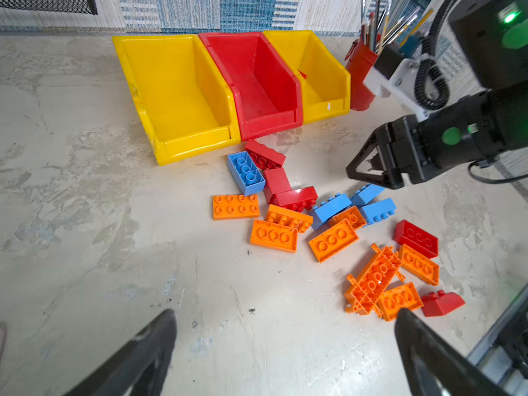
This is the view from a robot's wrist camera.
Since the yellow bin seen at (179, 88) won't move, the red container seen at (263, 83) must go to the left in the image to meet it.
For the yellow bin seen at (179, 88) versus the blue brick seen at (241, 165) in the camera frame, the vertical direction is up.
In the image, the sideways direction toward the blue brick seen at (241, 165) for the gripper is left.
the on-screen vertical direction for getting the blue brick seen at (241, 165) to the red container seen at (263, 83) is up
